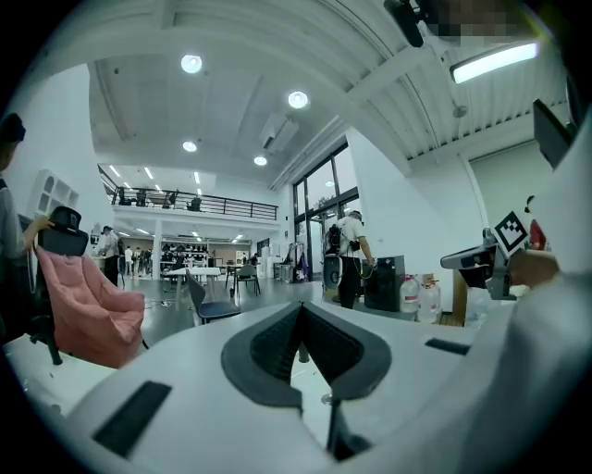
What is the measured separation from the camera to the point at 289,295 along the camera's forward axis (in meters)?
3.114

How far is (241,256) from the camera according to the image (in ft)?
21.735

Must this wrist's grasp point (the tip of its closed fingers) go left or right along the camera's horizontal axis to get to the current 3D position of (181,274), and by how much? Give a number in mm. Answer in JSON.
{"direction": "left", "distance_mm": 1242}

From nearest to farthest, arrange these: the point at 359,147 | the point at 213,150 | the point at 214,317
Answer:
the point at 214,317, the point at 359,147, the point at 213,150

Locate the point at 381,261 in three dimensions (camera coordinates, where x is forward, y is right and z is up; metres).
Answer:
(1.952, 1.298, -0.422)

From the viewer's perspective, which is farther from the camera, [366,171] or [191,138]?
[191,138]

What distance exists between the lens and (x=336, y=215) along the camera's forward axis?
4.289 m

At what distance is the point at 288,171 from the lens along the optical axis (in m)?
5.591

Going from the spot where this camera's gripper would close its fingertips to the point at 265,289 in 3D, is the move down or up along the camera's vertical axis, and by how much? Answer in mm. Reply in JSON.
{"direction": "down", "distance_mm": 1530}

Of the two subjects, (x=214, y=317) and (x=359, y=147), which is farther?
(x=359, y=147)

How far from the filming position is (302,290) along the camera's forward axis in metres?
3.650

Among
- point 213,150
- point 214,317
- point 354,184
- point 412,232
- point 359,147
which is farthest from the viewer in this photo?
point 213,150

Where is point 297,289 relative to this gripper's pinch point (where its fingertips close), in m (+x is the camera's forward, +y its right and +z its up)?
(3.687, -0.020, -1.509)

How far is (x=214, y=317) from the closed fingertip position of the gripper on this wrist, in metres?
1.274

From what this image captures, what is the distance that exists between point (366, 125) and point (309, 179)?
14.513 ft

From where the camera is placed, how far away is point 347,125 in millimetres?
3365

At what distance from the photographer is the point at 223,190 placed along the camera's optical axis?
18.896 feet

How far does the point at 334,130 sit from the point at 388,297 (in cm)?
453.7

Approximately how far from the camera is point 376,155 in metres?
2.751

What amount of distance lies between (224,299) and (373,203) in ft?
12.839

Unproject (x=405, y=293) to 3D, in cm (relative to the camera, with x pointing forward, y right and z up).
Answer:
(161.6, 154.5, -85.6)

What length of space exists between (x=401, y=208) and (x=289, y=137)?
4.210 m

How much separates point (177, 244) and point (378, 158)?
721.2 cm

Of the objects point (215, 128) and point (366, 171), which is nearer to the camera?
point (366, 171)

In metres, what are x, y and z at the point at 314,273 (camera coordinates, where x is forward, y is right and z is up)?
(5.002, 0.598, -1.447)

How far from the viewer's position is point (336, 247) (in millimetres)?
1908

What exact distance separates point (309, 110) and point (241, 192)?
4.430 metres
